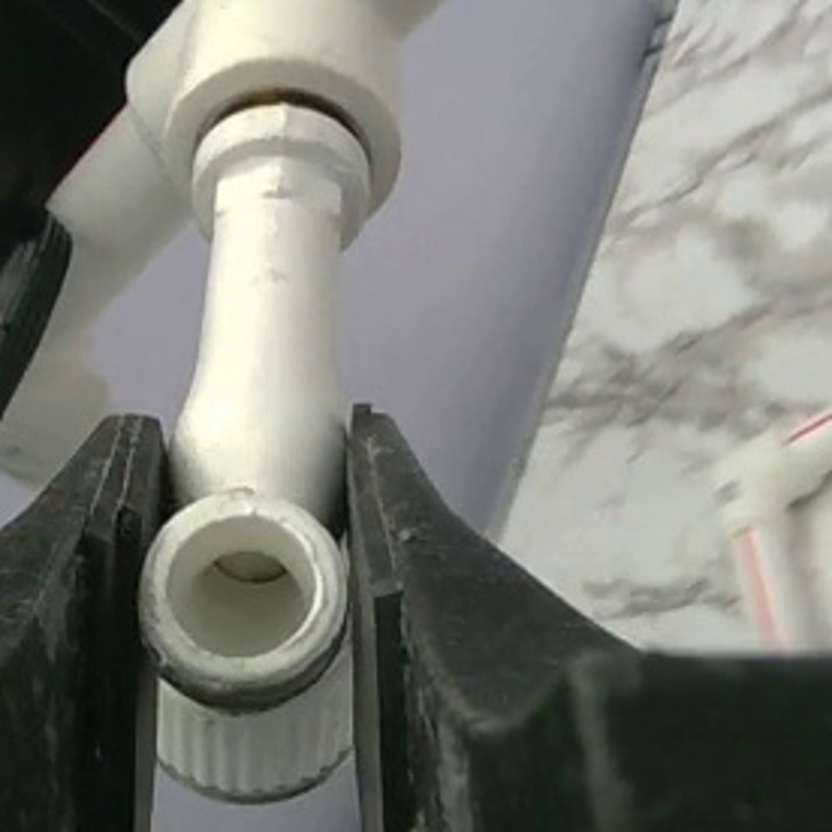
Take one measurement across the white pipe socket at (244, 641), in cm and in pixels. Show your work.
Actual size ≈ 3.2 cm
Opposite edges: (237, 492), (253, 799)
Size in the image = √((253 − 237)² + (799 − 492)²) = 307 px
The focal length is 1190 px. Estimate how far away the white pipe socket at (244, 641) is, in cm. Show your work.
Distance from the camera = focal length × actual size / size in the image = 1190 × 3.2 / 307 = 12.4 cm
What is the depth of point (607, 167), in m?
0.886
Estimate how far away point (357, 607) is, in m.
0.110
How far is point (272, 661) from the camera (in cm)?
11.3
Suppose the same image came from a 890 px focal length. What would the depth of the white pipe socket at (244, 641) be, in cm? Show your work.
Distance from the camera = focal length × actual size / size in the image = 890 × 3.2 / 307 = 9.3 cm
